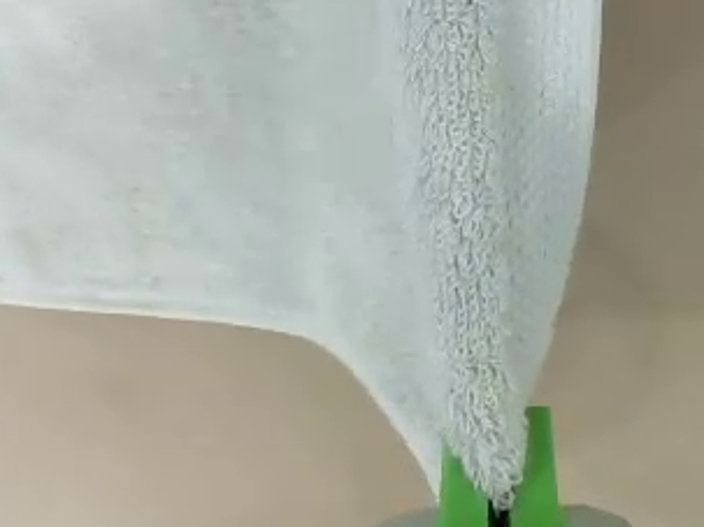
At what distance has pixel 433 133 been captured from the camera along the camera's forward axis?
0.426 feet

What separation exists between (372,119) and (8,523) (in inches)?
10.05

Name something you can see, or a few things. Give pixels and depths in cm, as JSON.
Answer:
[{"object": "cream-white towel", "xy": [180, 12], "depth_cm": 24.8}]

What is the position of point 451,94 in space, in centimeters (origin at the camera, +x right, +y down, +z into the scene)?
(1.5, -2.6, 12.6)

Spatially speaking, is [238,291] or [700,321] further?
[238,291]

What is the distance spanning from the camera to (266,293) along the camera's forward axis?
274 mm

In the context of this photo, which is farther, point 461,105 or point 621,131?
point 621,131

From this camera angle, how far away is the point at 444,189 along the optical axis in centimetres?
13.0

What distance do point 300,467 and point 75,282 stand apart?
0.10 m

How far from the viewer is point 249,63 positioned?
9.77 inches

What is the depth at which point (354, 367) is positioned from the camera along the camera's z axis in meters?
0.27

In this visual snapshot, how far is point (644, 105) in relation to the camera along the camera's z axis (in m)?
0.22

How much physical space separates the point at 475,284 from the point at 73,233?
195 mm

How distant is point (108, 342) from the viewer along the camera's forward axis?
29.9 centimetres

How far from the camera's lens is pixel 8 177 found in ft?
0.94

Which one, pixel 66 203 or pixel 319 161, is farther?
pixel 66 203

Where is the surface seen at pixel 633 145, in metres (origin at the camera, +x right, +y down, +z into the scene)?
(0.079, -0.033, 0.227)

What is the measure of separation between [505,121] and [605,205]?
0.395 feet
